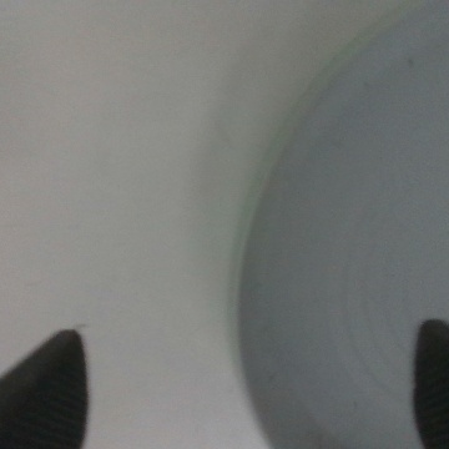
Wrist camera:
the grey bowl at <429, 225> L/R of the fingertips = right
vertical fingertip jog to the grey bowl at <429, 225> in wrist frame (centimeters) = up: 0.2
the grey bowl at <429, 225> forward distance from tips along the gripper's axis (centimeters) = 7.2
